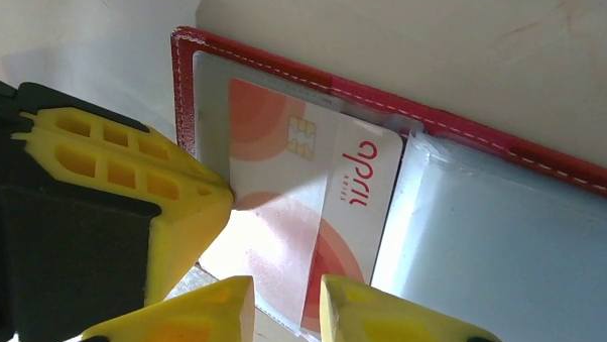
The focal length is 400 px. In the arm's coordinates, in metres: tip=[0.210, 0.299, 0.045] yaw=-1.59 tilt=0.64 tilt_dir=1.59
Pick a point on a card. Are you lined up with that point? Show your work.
Card: pixel (314, 203)
Where the gripper would land if lowered vertically: (341, 238)
Error right in the image ≈ -0.010 m
Error up in the image ≈ 0.008 m
Image right, in the arm's axes = (cos(yaw), sin(yaw)) = (cos(-1.59), sin(-1.59)) = (-0.019, -1.000)
Image up, in the arm's axes = (-sin(yaw), cos(yaw)) = (1.000, -0.019)
Move = error right * image right + error up * image up = -0.010 * (-0.019, -1.000) + 0.008 * (1.000, -0.019) = (0.008, 0.010) m
Target = tip + move = (0.210, 0.299) + (0.008, 0.010) = (0.218, 0.309) m
Length of the move = sqrt(0.008^2 + 0.010^2) = 0.013 m
Lined up (within 0.02 m)? 0.013 < 0.02, so yes
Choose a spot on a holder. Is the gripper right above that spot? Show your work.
Holder: pixel (486, 138)
Where the gripper would land if lowered vertically: (341, 238)
Error right in the image ≈ 0.029 m
Error up in the image ≈ 0.039 m
Image right, in the arm's axes = (cos(yaw), sin(yaw)) = (cos(-1.59), sin(-1.59)) = (-0.019, -1.000)
Image up, in the arm's axes = (-sin(yaw), cos(yaw)) = (1.000, -0.019)
Move = error right * image right + error up * image up = 0.029 * (-0.019, -1.000) + 0.039 * (1.000, -0.019) = (0.038, -0.030) m
Target = tip + move = (0.210, 0.299) + (0.038, -0.030) = (0.248, 0.269) m
Length of the move = sqrt(0.038^2 + (-0.030)^2) = 0.048 m
Lined up (within 0.02 m)? 0.048 >= 0.02, so no
